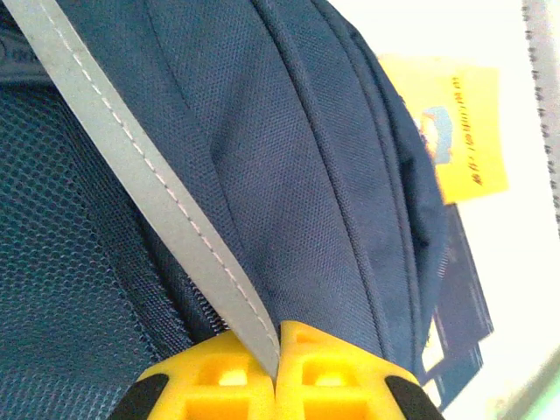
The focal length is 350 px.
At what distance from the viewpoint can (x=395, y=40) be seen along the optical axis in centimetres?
34.8

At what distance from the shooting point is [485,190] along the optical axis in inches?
14.96

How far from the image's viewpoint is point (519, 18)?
44.5 cm

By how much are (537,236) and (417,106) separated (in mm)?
301

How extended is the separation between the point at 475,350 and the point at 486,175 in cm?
21.0

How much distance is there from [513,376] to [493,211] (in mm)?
231

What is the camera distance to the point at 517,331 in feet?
1.52

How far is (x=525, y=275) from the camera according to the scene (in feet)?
1.54

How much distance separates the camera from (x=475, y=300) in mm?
378

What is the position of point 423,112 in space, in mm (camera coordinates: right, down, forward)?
(150, -101, 344)

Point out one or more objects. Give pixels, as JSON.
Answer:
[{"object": "grey strip", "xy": [166, 219]}]

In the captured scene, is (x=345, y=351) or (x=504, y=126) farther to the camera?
(x=504, y=126)

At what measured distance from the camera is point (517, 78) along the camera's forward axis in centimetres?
44.6

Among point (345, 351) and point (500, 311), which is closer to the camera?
point (345, 351)

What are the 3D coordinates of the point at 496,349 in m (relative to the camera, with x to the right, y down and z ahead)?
(0.289, 0.178, 0.443)

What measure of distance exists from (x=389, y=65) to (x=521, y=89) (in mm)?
253

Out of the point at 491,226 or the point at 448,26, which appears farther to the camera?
the point at 491,226

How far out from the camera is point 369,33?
1.088 ft
